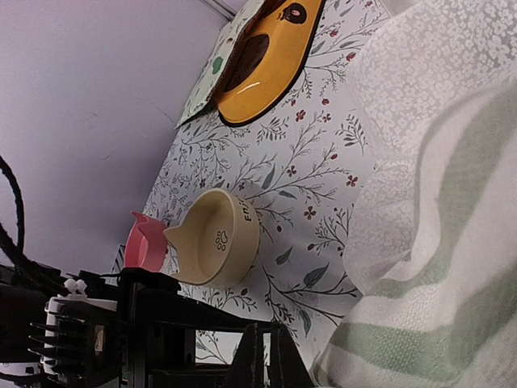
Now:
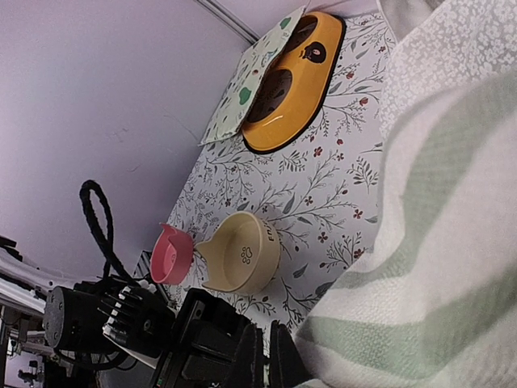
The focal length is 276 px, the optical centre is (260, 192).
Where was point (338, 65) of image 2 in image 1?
[320, 26]
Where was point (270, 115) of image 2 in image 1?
[245, 81]
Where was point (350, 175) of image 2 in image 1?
[340, 137]
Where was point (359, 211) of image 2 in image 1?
[354, 177]
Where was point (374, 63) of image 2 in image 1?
[360, 18]
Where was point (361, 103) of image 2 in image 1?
[348, 58]
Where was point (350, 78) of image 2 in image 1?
[335, 35]
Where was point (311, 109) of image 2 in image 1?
[291, 72]
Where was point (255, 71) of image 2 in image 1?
[230, 39]
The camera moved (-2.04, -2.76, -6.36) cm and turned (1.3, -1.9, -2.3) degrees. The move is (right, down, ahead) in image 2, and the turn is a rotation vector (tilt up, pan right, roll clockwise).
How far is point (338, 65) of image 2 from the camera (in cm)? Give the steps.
In image 1: (320, 26)
Lens distortion: too large to triangulate
Depth ≈ 45.3 cm
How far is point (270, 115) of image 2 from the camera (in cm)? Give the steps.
In image 1: (245, 81)
Lens distortion: too large to triangulate
Depth ≈ 46.4 cm
